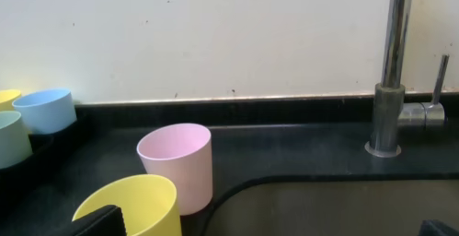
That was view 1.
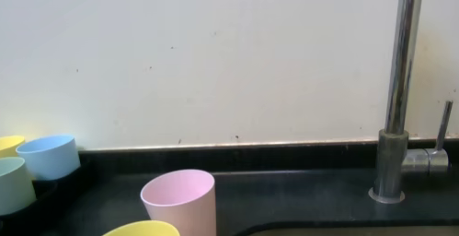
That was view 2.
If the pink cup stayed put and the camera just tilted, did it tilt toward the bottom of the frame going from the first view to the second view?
No
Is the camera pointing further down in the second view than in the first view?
No
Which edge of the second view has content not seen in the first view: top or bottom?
Top
